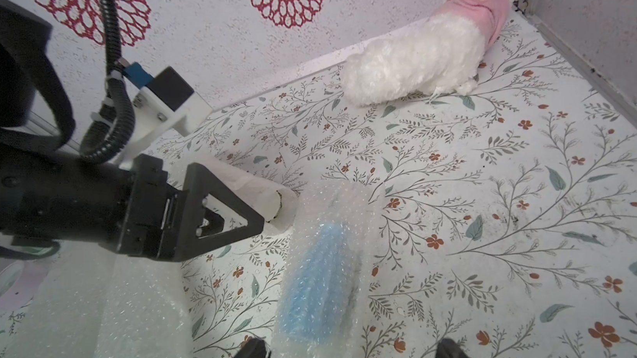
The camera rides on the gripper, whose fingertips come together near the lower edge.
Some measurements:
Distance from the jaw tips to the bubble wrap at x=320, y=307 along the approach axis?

~14.3 centimeters

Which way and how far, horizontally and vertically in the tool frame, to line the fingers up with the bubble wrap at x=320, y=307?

left by 3.6 centimeters / down by 12.7 centimeters

